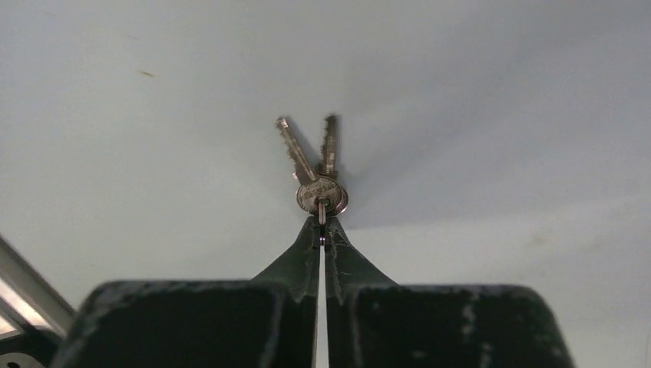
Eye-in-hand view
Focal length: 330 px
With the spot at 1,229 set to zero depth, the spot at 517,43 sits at -3 cm.
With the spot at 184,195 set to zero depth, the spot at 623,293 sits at 4 cm.
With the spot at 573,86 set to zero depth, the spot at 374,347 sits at -10 cm.
